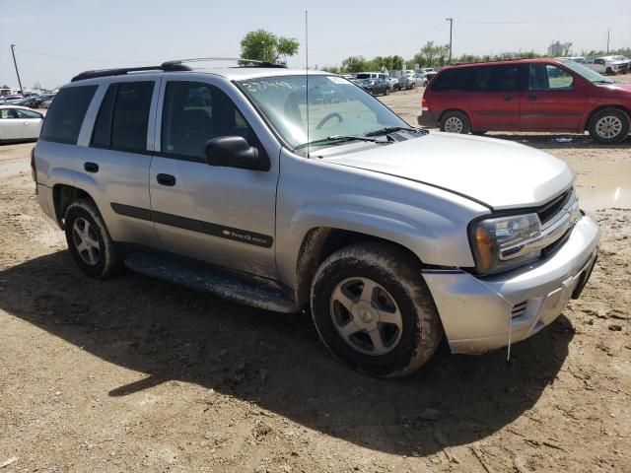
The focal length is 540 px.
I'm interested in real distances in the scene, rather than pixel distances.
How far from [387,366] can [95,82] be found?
354 centimetres

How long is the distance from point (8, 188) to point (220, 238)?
24.9ft

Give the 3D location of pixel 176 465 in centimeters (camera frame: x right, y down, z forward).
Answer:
(-65, 108, 253)

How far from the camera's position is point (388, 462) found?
2479mm

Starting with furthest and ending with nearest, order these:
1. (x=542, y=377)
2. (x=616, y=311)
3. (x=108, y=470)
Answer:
(x=616, y=311)
(x=542, y=377)
(x=108, y=470)

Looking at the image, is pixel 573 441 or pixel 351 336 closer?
pixel 573 441

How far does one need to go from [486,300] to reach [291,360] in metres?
1.35

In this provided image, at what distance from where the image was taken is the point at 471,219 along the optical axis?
103 inches

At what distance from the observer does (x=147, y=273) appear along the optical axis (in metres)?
4.20

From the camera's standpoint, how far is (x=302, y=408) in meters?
2.92

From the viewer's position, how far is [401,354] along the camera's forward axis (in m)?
2.95

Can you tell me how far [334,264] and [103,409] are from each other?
1524 mm

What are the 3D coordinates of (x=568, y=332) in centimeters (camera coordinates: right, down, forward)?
(167, 63, 354)

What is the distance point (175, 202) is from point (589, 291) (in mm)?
3176

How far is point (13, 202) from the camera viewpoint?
27.2 ft

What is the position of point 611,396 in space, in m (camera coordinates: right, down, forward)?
(1.59, 0.86, 2.87)

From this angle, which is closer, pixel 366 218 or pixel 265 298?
pixel 366 218

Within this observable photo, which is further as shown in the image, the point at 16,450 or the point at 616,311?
the point at 616,311

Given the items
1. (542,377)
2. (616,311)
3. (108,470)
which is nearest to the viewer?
(108,470)

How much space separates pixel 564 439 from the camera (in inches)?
101

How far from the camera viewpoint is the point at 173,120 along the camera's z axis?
155 inches

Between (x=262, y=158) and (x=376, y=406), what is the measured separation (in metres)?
1.60

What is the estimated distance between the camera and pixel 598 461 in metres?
2.42
